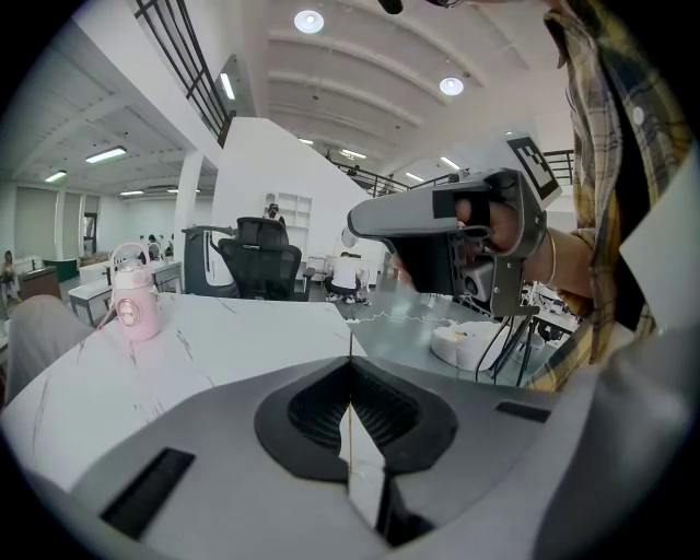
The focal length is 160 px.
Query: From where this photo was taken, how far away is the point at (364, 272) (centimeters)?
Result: 367 centimeters
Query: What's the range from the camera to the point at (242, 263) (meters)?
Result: 0.89 meters
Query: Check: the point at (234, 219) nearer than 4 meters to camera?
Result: yes
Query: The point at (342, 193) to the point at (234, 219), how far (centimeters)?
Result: 237 centimeters
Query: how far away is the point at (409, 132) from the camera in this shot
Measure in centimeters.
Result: 500 centimeters
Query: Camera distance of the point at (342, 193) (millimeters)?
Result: 3504 millimeters
